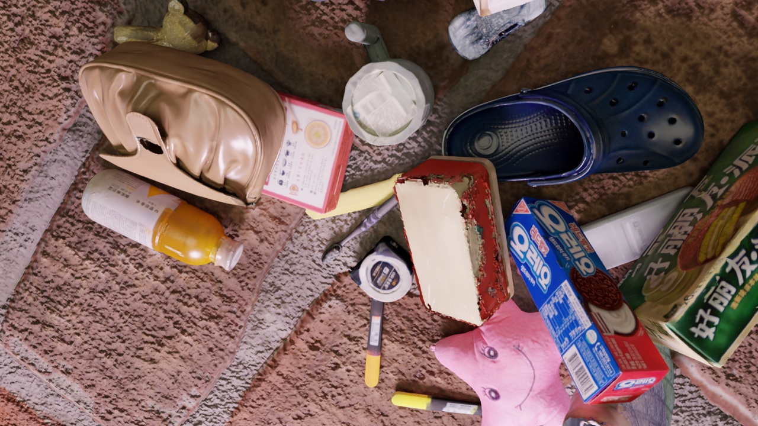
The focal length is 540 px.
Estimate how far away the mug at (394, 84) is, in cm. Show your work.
Opposite edges: (375, 26), (375, 146)
Real size across the line of sight ~ 12.1 cm
Size in the image = 146 - 26 = 120 px
Depth = focal length * real size / size in the image = 540 * 12.1 / 120 = 54.5 cm
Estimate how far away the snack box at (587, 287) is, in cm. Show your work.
Opposite edges: (515, 205), (635, 399)
Real size across the line of sight ~ 21.8 cm
Size in the image = sqrt((635 - 515)**2 + (399 - 205)**2) = 228 px
Depth = focal length * real size / size in the image = 540 * 21.8 / 228 = 51.6 cm
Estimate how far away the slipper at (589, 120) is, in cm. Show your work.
Opposite edges: (442, 146), (698, 108)
Real size across the line of sight ~ 25.6 cm
Size in the image = sqrt((698 - 442)**2 + (146 - 108)**2) = 259 px
Depth = focal length * real size / size in the image = 540 * 25.6 / 259 = 53.4 cm
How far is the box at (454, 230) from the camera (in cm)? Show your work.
Opposite edges: (442, 155), (469, 324)
Real size across the line of sight ~ 17.6 cm
Size in the image = sqrt((469 - 442)**2 + (324 - 155)**2) = 171 px
Depth = focal length * real size / size in the image = 540 * 17.6 / 171 = 55.6 cm
